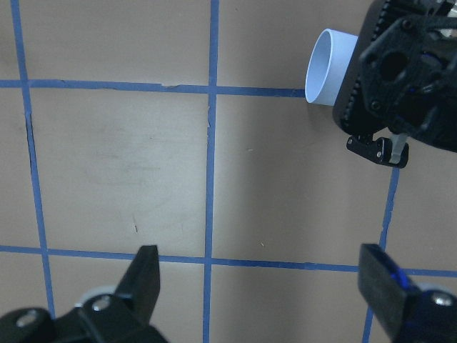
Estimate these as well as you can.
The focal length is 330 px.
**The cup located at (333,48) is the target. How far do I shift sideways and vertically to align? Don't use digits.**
right eighty-one millimetres, up one hundred twenty millimetres

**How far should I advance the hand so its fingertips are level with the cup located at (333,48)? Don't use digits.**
one hundred ninety-six millimetres

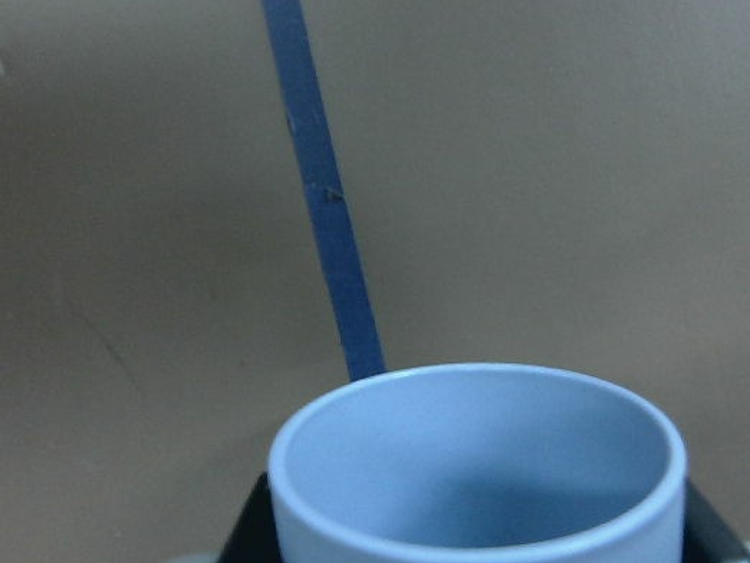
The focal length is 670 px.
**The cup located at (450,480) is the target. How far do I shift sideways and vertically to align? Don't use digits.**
left four millimetres, up two millimetres

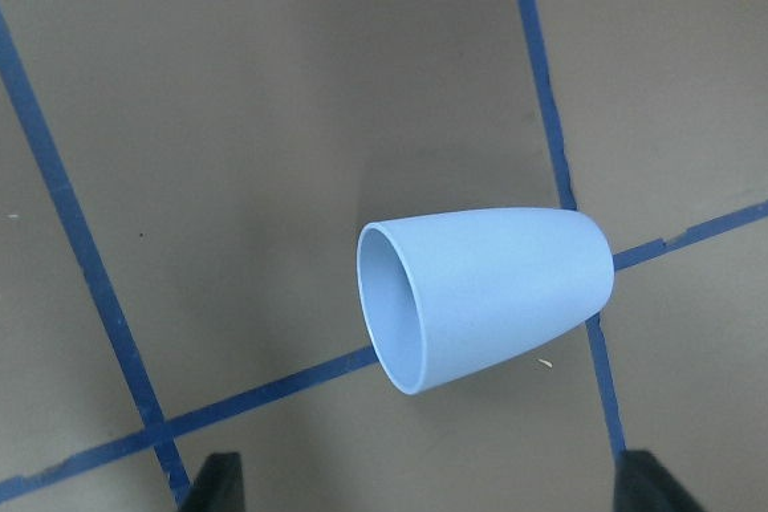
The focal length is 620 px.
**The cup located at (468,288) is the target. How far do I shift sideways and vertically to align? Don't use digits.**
right twenty-one millimetres, up thirty millimetres

